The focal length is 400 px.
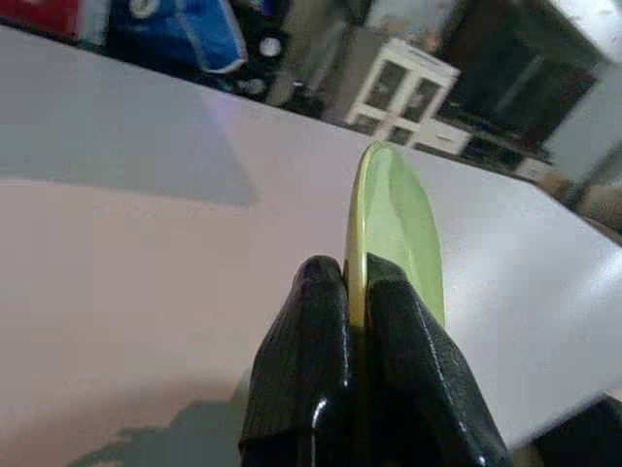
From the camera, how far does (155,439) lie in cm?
19.6

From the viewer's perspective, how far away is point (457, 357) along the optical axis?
2.63 inches

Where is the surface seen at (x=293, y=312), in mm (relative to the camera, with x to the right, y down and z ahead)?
(-3, 13, 69)

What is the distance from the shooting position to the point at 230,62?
0.82 meters

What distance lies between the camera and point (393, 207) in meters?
0.20

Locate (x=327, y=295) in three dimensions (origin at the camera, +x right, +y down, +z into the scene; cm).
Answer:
(0.2, 1.1, 7.1)

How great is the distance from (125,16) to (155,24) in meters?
0.06

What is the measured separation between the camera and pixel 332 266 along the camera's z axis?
83 mm

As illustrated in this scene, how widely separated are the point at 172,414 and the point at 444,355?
18.9 cm

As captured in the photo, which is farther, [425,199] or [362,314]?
[425,199]

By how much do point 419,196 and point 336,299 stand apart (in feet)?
0.52

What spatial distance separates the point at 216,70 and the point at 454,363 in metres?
0.85

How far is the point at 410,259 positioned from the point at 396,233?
23 millimetres

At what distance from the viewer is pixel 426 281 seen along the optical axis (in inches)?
9.31

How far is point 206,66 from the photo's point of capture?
2.590ft

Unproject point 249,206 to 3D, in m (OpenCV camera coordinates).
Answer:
(-0.066, -0.029, 0.411)

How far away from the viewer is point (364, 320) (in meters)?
0.07

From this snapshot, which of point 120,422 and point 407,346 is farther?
point 120,422

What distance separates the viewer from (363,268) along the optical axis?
8.0cm

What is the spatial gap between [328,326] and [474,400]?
2.5 cm

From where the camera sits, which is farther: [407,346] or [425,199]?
[425,199]
